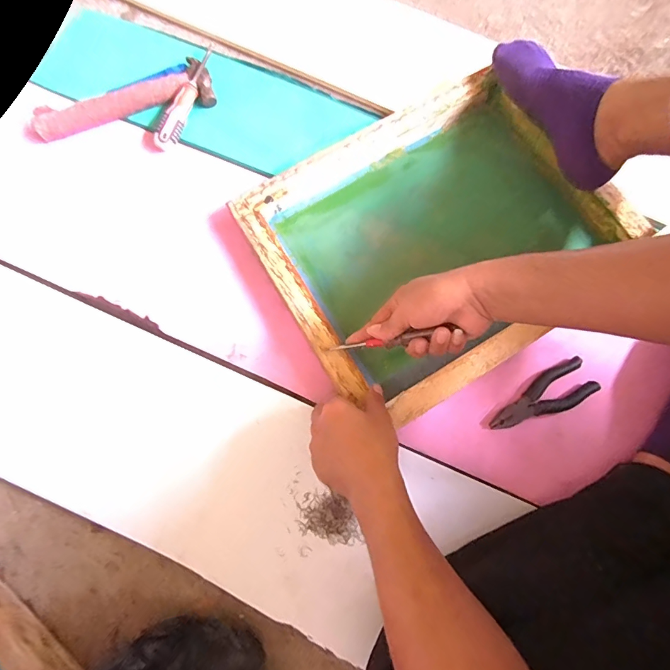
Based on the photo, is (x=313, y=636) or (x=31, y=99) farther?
(x=31, y=99)

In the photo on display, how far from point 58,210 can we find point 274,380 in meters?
0.399

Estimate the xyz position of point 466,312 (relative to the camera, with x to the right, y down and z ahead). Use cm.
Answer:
(13.1, -2.2, 41.5)

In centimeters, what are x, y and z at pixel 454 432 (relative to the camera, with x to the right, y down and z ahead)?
(15.2, 12.5, 53.3)

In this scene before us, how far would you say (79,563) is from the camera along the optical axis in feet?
1.626

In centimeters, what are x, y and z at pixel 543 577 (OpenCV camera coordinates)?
(23.6, 27.5, 47.3)

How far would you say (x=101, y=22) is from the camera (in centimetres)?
67.5

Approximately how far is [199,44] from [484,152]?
1.571 ft

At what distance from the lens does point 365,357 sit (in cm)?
55.0

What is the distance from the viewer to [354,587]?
18.94 inches

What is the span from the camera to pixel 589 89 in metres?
0.525

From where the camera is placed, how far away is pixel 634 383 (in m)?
0.512

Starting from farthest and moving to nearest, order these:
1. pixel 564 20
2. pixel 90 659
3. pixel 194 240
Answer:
pixel 564 20
pixel 194 240
pixel 90 659

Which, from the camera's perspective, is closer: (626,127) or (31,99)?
(626,127)

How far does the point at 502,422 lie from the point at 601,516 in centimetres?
14.4

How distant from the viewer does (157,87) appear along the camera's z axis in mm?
611

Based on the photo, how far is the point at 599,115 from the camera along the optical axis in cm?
49.9

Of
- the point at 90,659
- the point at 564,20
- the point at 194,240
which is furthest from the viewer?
the point at 564,20

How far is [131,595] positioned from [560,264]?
57.7 cm

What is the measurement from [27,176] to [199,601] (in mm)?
625

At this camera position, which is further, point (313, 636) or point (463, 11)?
point (463, 11)

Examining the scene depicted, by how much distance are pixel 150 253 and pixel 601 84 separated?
0.624 metres

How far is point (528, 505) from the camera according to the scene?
1.650 feet
